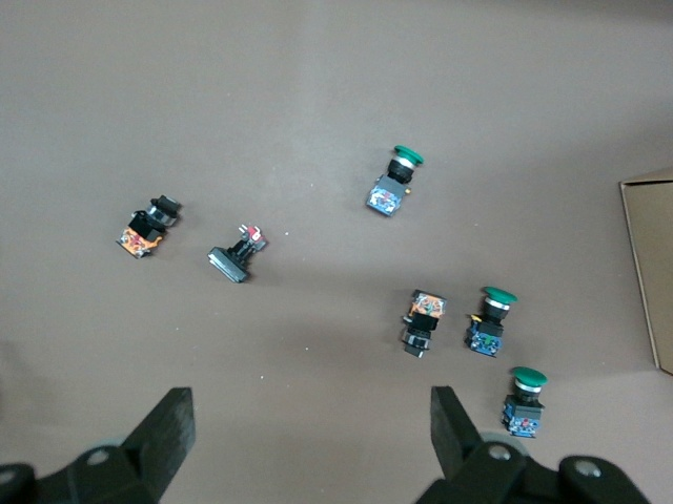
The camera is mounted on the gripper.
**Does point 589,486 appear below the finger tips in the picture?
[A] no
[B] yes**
B

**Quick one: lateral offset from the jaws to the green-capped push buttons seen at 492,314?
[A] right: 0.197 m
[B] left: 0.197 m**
A

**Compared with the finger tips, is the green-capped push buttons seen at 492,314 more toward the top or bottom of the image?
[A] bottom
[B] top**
B

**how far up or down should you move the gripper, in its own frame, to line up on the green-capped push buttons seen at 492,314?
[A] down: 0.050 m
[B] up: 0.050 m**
A

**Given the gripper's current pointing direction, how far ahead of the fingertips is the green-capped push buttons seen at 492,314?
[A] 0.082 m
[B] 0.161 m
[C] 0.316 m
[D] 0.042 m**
C

